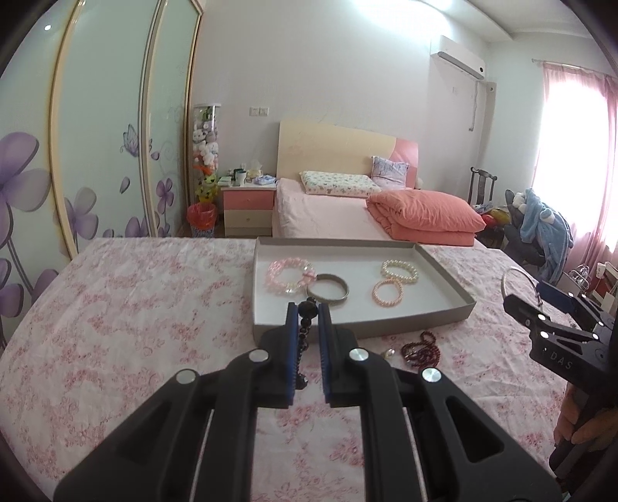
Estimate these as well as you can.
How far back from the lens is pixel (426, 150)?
About 231.3 centimetres
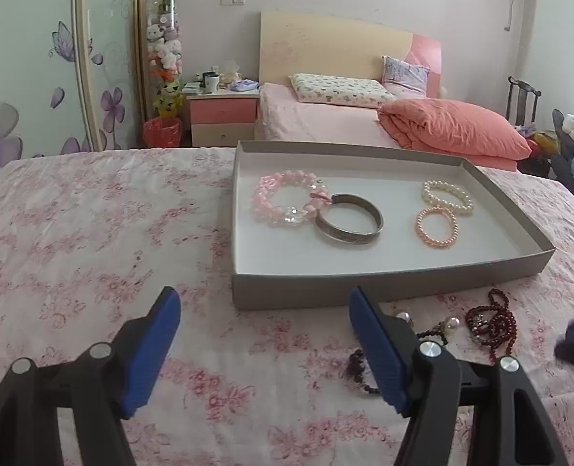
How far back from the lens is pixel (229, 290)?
About 20.5 centimetres
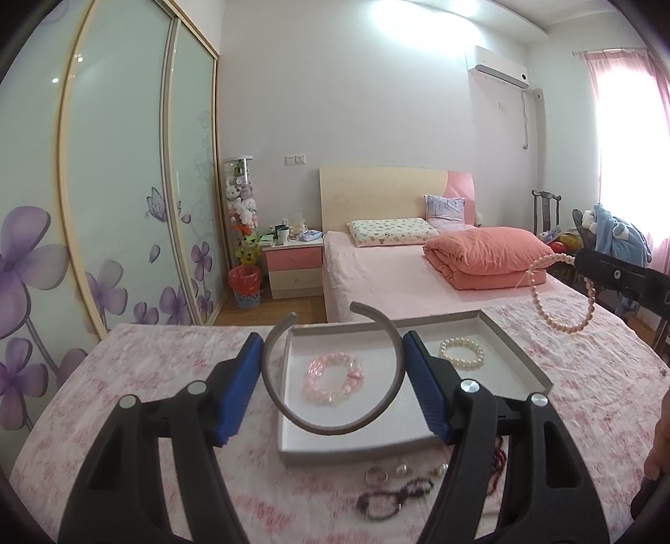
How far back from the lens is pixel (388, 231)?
About 186.5 centimetres
